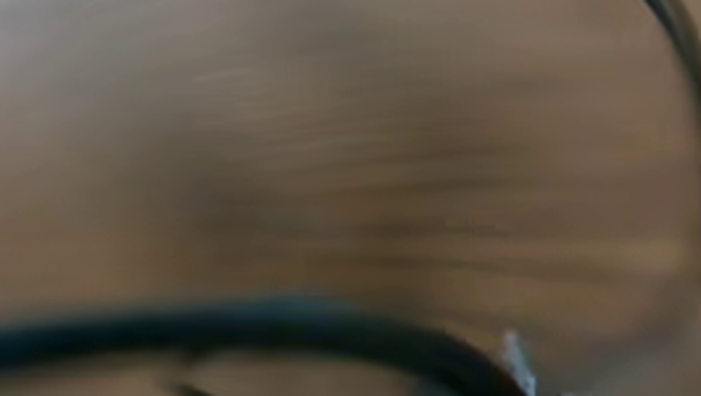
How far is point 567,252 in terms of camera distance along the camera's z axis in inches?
10.34

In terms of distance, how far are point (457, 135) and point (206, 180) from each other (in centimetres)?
12.2

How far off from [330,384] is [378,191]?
70 millimetres

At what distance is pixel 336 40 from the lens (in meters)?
0.361

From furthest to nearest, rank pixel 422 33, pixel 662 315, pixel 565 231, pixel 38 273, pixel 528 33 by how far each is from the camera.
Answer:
pixel 38 273, pixel 422 33, pixel 528 33, pixel 565 231, pixel 662 315

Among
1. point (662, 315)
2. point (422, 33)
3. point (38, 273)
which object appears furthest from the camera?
point (38, 273)

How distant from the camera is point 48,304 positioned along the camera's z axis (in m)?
0.412

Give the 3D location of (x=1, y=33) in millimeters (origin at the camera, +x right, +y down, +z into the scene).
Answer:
(-193, -94, 528)

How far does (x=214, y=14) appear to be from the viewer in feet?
1.366

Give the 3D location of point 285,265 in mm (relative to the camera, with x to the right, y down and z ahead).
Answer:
(-22, 25, 334)

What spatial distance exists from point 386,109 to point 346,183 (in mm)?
32

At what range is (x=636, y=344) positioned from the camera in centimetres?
23.9

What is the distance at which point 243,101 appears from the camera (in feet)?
1.251

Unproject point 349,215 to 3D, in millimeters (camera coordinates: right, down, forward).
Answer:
(1, 6, 324)

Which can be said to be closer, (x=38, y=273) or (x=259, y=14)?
(x=259, y=14)

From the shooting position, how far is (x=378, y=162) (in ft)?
1.063

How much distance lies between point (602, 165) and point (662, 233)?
3.2cm

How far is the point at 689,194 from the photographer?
0.801 feet

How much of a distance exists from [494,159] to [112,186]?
198 mm

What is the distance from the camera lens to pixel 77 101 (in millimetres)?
456

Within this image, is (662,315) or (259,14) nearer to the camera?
(662,315)

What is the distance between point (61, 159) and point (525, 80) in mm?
249

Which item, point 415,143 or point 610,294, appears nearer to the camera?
point 610,294
